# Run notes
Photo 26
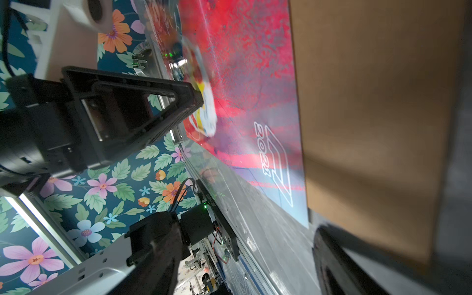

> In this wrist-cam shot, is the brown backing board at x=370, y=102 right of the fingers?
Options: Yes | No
Yes
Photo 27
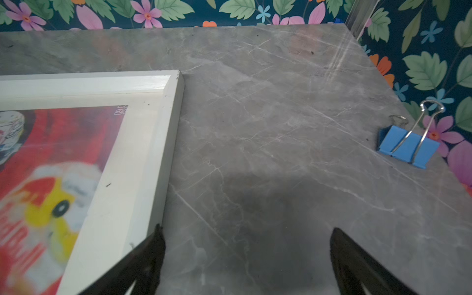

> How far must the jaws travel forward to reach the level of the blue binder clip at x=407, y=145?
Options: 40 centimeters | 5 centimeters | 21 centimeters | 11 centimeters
11 centimeters
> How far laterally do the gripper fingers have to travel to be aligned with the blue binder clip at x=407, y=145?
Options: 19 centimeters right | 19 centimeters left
19 centimeters right
